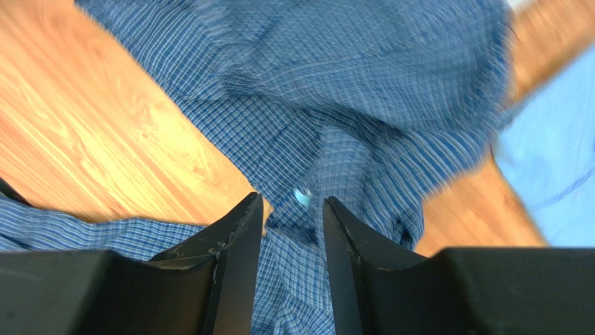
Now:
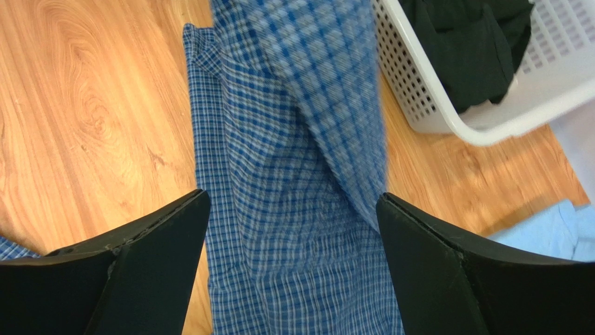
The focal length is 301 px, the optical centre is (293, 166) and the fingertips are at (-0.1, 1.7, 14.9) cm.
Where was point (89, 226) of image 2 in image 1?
[178, 195]
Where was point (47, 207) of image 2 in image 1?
[142, 190]
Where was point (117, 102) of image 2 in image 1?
[151, 87]
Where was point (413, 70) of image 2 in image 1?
out of view
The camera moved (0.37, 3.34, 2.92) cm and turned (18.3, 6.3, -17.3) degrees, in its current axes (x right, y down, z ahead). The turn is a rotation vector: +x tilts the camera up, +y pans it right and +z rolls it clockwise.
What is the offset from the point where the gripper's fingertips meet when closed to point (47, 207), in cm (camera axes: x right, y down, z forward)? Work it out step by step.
In image 1: (142, 190)
Lens distortion: small
Corrected for the turn = (142, 190) rotated by (-18.3, -6.3, 17.3) degrees = (72, 237)
Disparity in y = 237 - 207 = 30 px
Pixels from centre = 237 - 166 = 71 px
Depth = (focal length · move down - pixels from centre · move ahead) / disparity = (301 · 3.34 - 71 · 2.92) / 30 = (1005.34 - 207.32) / 30 = 798.02 / 30 = 26.6 cm
Right of the camera ≈ -22.1 cm
Down from the camera ≈ 3.7 cm
From the fingertips = (right, down, depth) - fingertips = (-22.1, 3.7, 26.6) - (-0.1, 1.7, 14.9) = (-22.0, 2.0, 11.7) cm
Between the fingers? no
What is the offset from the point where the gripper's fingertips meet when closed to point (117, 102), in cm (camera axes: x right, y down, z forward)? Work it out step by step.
In image 1: (151, 87)
Lens distortion: small
Corrected for the turn = (151, 87) rotated by (-18.3, -6.3, 17.3) degrees = (134, 139)
Disparity in y = 139 - 102 = 37 px
Pixels from centre = 139 - 166 = -27 px
Depth = (focal length · move down - pixels from centre · move ahead) / disparity = (301 · 3.34 - (-27) · 2.92) / 37 = (1005.34 - (-78.84)) / 37 = 1084.18 / 37 = 29.3 cm
Right of the camera ≈ -17.4 cm
Down from the camera ≈ -6.3 cm
From the fingertips = (right, down, depth) - fingertips = (-17.4, -6.3, 29.3) - (-0.1, 1.7, 14.9) = (-17.3, -8.0, 14.4) cm
Between the fingers? no
